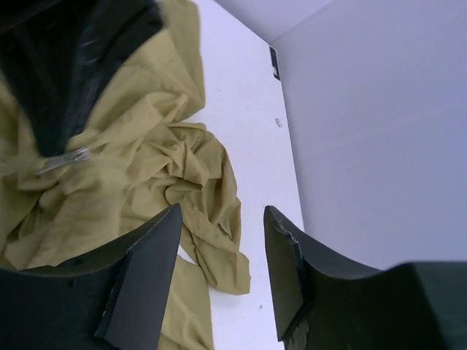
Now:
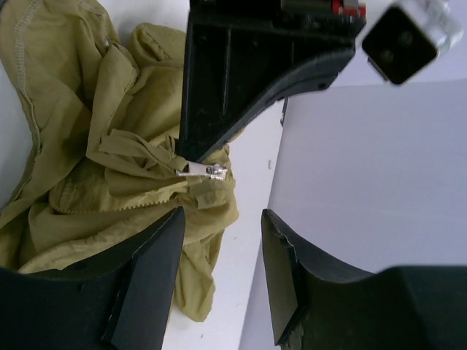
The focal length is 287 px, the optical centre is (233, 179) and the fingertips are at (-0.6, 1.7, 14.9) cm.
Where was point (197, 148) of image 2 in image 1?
[50, 142]
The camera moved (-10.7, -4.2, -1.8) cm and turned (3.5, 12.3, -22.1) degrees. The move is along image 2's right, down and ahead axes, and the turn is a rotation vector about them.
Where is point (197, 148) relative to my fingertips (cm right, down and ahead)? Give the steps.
Match in image 1: (50, 142)
Lens distortion: small
Without the rotation = (50, 142) rotated by (-3.5, -12.3, 22.1) degrees = (-16, 65)
Shift in x = -16 - 197 = -213 px
Pixels from centre = -16 - 233 = -249 px
Depth = (focal length · move right - pixels from centre · move ahead) / shift = (287 · (-10.7) - (-249) · (-1.8)) / (-213) = (-3070.9 - 448.2) / (-213) = -3519.1 / (-213) = 16.5 cm
Right of the camera = (x - centre x) · depth / focal length = (197 - 233) · 16.5 / 287 = -2.1 cm
Down from the camera = (y - centre y) · depth / focal length = (148 - 179) · 16.5 / 287 = -1.8 cm
Offset = (right, down, depth) - fingertips = (-2.1, -1.8, 16.5) - (-0.6, 1.7, 14.9) = (-1.5, -3.5, 1.6) cm
Would closing now pinch that exact spot? no
